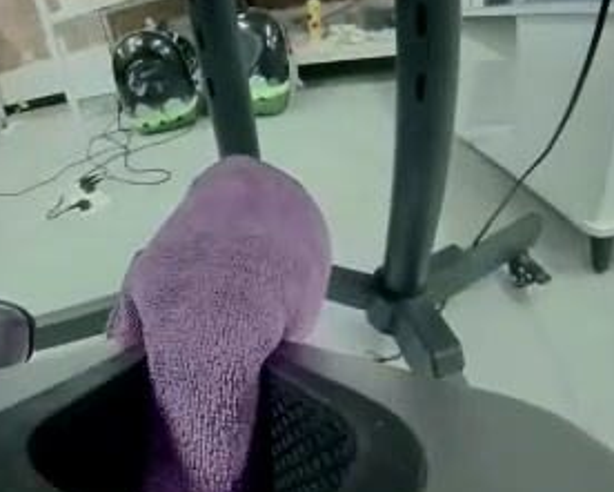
1. is point column 34, row 116 nearer to camera compared to point column 141, row 292
No
2. What is the distance between the camera and point column 392, row 50? Answer in centimeters. Round it. Write numbers in words.
One hundred thirty-three centimetres
3. Figure out whether point column 14, row 194 or point column 281, row 386 is nearer the camera.
Point column 281, row 386
4. Guess how far point column 492, row 112 is from the lens. Answer in centimeters. Round it. Write numbers in words.
Ninety centimetres
5. does point column 179, row 14 exceed 100 centimetres in distance from the camera
Yes
6. Taking depth into account, what's the distance between point column 141, row 292 and point column 281, row 386? Answer in centimeters. Round it. Write numbers in words.
Five centimetres
7. Estimate how far point column 492, row 112 lies from point column 179, row 14 in the physical scene. Answer in centimeters. Round it. Write numbers in words.
One hundred eighty-four centimetres
